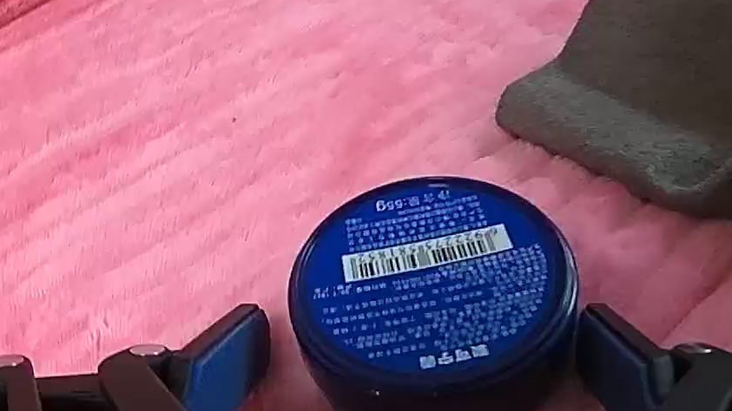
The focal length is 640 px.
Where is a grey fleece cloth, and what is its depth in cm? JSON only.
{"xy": [702, 84], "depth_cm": 19.8}
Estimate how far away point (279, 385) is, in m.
0.14
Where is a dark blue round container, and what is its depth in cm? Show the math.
Position in the image: (436, 291)
Edge pixels: (289, 311), (577, 311)
Apparent size = 577 - 289 = 288 px
Actual size ≈ 5.9 cm
Distance from the camera = focal length * actual size / apparent size = 640 * 5.9 / 288 = 13.1 cm
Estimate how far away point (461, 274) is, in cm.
13.5
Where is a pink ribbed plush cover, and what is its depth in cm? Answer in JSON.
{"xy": [65, 56], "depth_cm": 29.0}
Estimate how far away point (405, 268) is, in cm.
13.7
